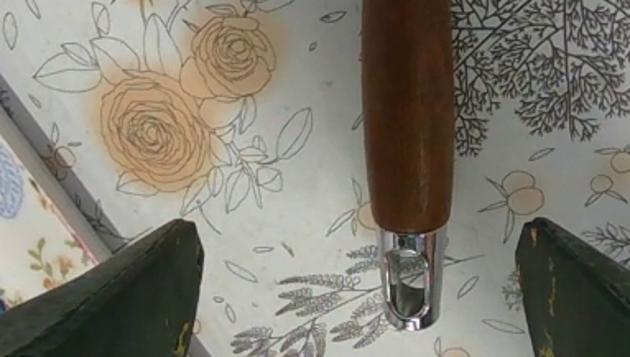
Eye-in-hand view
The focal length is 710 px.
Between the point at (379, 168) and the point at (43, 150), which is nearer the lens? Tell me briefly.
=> The point at (379, 168) is closest.
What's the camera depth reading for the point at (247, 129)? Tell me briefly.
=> 0.228 m, roughly.
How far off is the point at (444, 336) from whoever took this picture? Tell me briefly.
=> I'd say 0.242 m.
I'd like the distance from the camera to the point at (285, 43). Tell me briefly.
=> The depth is 0.211 m.
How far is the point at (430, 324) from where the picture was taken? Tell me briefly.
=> It's roughly 0.221 m from the lens.
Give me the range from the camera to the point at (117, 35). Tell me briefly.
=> Roughly 0.226 m.
